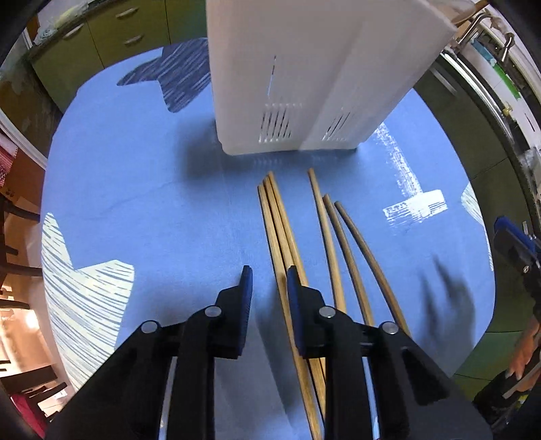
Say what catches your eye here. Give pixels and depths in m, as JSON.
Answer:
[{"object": "blue tabletop", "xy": [152, 210], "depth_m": 0.143}, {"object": "white utensil holder", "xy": [304, 78], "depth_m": 0.093}]

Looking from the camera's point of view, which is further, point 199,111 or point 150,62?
point 150,62

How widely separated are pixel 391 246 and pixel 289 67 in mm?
161

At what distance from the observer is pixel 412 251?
0.164 meters

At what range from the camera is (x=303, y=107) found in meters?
0.118

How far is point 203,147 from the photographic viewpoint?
0.164 metres

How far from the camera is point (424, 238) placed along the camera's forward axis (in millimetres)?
171

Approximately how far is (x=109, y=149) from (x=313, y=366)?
0.261 meters

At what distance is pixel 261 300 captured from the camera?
136 millimetres

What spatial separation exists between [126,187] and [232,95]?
0.386ft

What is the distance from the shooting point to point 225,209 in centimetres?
15.1

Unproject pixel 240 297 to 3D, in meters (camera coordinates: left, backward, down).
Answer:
(0.013, -0.090, 0.034)

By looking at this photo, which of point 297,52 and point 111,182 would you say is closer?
point 297,52

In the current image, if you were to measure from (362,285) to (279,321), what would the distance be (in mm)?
70

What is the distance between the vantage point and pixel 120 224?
136 millimetres

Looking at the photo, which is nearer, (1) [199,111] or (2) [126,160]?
(2) [126,160]

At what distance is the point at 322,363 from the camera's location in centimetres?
12.3

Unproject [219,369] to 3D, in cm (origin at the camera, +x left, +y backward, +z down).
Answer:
(3.5, -11.7, 10.4)
